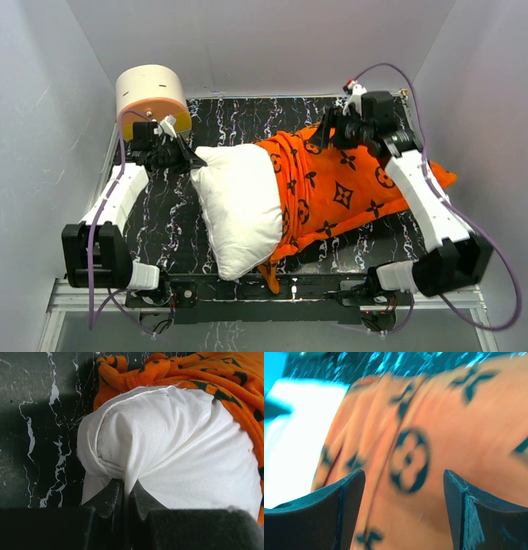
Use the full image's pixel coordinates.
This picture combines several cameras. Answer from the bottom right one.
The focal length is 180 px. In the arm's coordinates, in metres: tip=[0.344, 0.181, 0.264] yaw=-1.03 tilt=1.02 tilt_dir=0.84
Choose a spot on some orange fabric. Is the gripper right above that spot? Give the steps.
Orange fabric: pixel (469, 441)
Spot straight below the gripper: (418, 471)
Error right in the image ≈ 0.049 m
Error up in the image ≈ 0.027 m
Image right, in the arm's axes = (cos(yaw), sin(yaw)) = (cos(-1.03), sin(-1.03)) = (0.515, -0.857)
Image up, in the arm's axes = (-sin(yaw), cos(yaw)) = (0.857, 0.515)
Move = error right * image right + error up * image up = 0.049 * (0.515, -0.857) + 0.027 * (0.857, 0.515) = (0.048, -0.028) m
New position = tip + move = (0.344, 0.181) + (0.048, -0.028) = (0.392, 0.153) m
Length of the move = sqrt(0.048^2 + (-0.028)^2) = 0.056 m
Lined up (within 0.02 m)? 0.056 >= 0.02, so no
